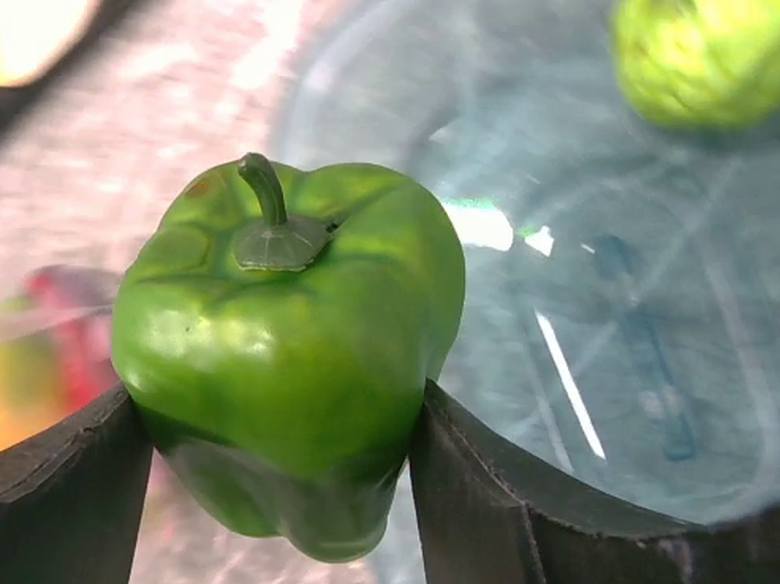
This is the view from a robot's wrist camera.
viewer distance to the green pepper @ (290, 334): 0.108m.
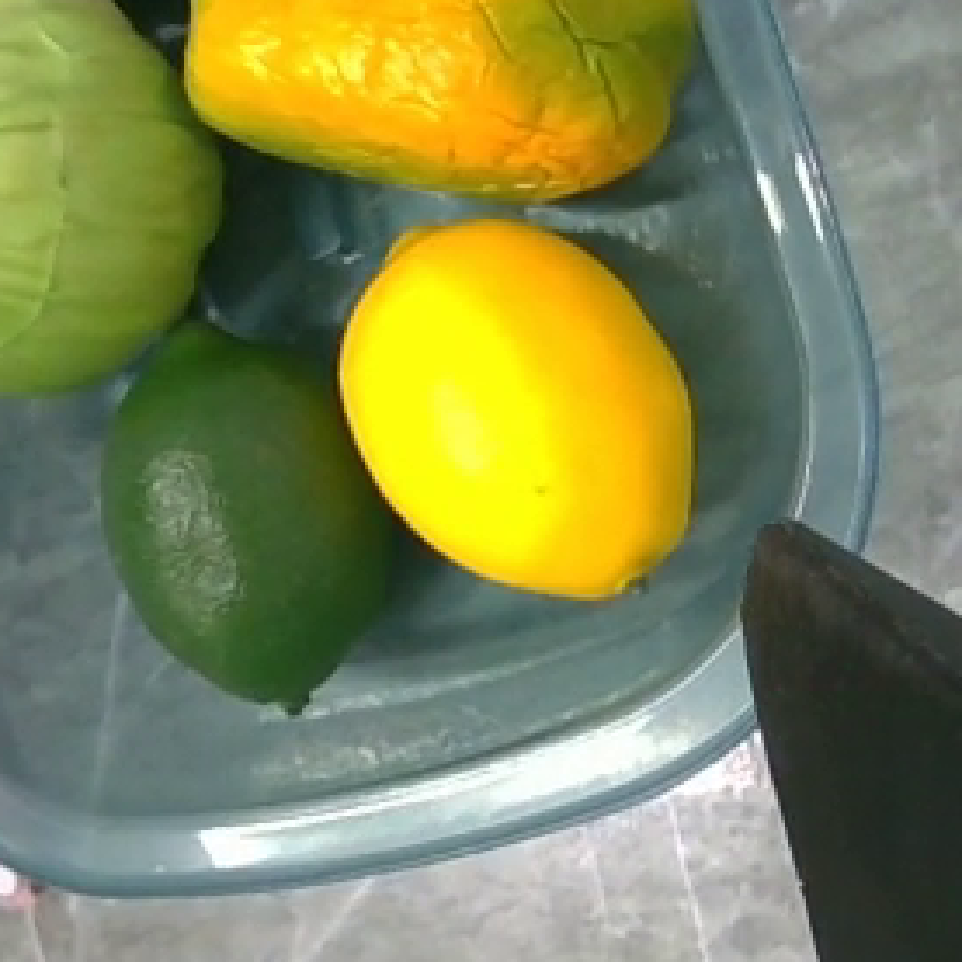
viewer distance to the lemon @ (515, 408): 0.266m.
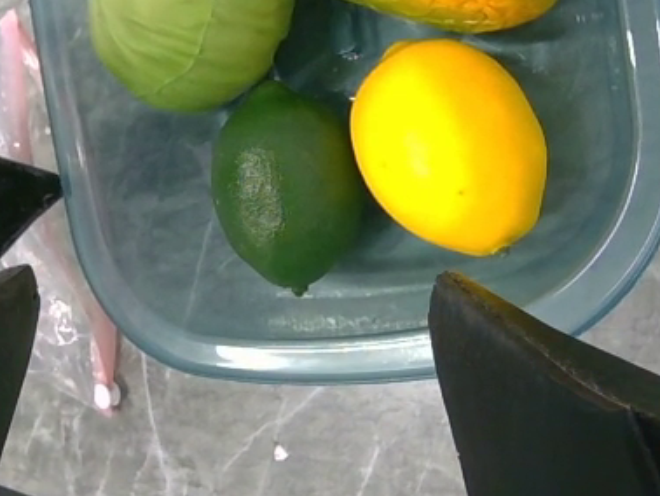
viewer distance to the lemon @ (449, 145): 0.239m.
